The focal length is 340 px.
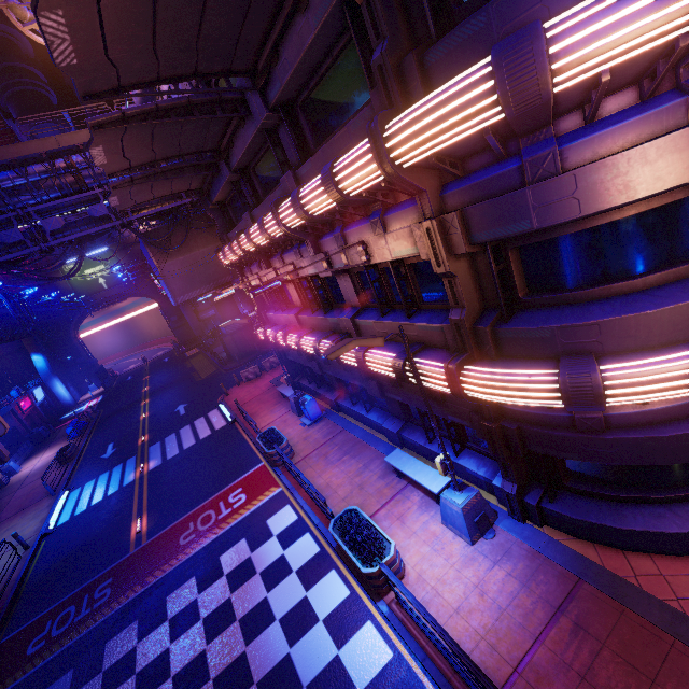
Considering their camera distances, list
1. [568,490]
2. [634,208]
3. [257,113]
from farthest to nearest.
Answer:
1. [257,113]
2. [568,490]
3. [634,208]

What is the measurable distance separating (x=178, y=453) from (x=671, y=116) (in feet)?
77.4

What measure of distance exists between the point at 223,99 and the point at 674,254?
438 inches

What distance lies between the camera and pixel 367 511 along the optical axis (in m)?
10.9

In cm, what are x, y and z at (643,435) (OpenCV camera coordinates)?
(528, 161, 609)

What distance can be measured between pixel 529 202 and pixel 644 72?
187 cm

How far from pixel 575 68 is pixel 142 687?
49.2ft

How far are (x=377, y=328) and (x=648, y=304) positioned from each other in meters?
6.30

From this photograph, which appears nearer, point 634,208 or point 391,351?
point 634,208

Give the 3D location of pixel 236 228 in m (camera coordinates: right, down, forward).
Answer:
(-5.29, -5.65, 16.83)

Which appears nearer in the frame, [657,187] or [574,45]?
[574,45]

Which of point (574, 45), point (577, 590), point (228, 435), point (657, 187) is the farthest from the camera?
point (228, 435)

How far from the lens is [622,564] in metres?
7.06

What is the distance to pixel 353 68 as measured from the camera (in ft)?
24.2

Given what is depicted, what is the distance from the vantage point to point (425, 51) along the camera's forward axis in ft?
17.6

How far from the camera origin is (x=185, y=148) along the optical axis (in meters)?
12.1

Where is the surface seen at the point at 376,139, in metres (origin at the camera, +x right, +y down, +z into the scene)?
(0.53, -3.45, 5.80)

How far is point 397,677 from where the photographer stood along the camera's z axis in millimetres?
6945

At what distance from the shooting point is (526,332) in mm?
6266

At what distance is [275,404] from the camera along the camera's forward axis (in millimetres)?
21391

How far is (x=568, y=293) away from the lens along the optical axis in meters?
6.04

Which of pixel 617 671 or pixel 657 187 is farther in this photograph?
pixel 617 671

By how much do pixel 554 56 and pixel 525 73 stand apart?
1.07 ft
